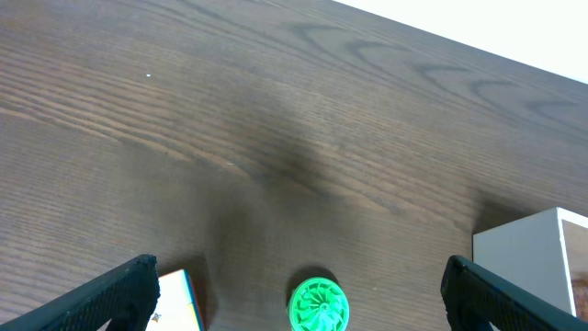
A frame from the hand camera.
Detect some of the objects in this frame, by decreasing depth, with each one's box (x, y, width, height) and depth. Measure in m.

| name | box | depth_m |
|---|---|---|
| white box | [473, 208, 115, 108] | 0.254 |
| green bottle cap | [288, 278, 61, 53] | 0.251 |
| white colorful small box | [146, 269, 59, 62] | 0.207 |

